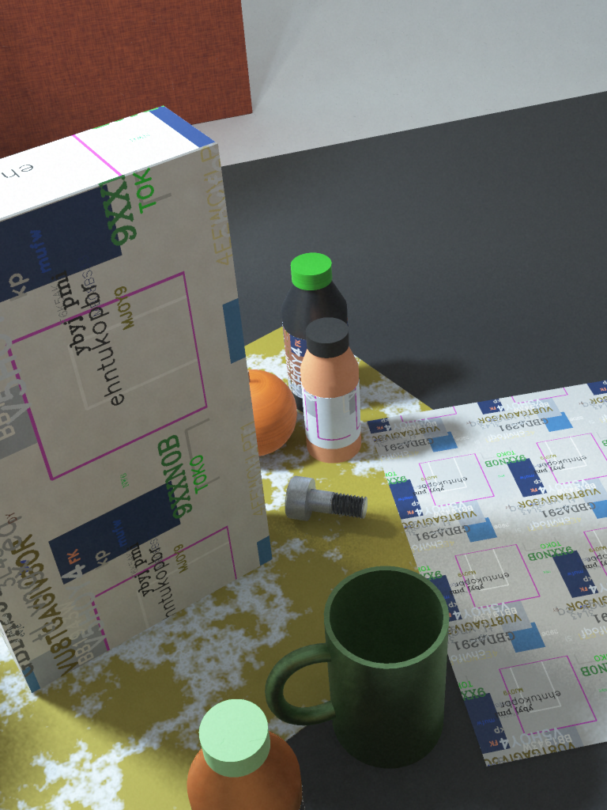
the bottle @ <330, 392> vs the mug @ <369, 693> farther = the bottle
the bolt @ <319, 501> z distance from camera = 68 cm
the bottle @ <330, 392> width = 4 cm
